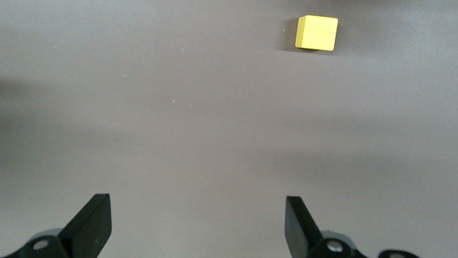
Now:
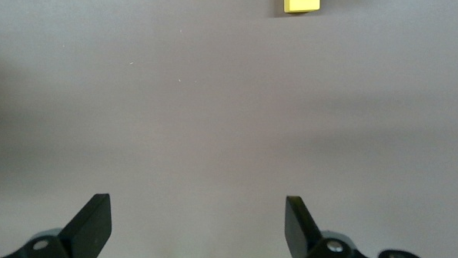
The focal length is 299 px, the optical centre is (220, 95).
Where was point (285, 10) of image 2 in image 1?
[297, 45]
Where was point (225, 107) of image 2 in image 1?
[217, 136]
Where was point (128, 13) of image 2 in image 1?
[130, 22]
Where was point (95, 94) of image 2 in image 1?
[80, 102]
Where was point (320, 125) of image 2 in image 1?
[315, 169]
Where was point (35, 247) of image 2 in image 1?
on the gripper
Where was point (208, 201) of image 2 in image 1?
[184, 232]
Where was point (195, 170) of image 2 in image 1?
[175, 198]
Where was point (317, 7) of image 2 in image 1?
[331, 48]
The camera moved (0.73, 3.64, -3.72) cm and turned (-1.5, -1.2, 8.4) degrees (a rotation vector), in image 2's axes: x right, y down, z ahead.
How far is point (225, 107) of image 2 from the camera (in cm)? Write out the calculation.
Match in image 1: (217, 136)
Lens distortion: small
Corrected for the turn = (217, 136) rotated by (1.5, 1.2, -8.4) degrees = (229, 128)
Parallax in y = 128 − 107 = 21 px
Pixels from centre = 128 − 95 = 33 px
Depth = (focal length × move down − pixels from centre × move ahead) / parallax = (299 × 3.64 − 33 × (-3.72)) / 21 = (1088.36 − (-122.76)) / 21 = 1211.12 / 21 = 57.7 cm
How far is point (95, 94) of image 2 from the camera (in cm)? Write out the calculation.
Match in image 1: (80, 102)
Lens distortion: small
Corrected for the turn = (80, 102) rotated by (1.5, 1.2, -8.4) degrees = (90, 114)
Parallax in y = 114 − 94 = 20 px
Pixels from centre = 114 − 95 = 19 px
Depth = (focal length × move down − pixels from centre × move ahead) / parallax = (299 × 3.64 − 19 × (-3.72)) / 20 = (1088.36 − (-70.68)) / 20 = 1159.04 / 20 = 58.0 cm
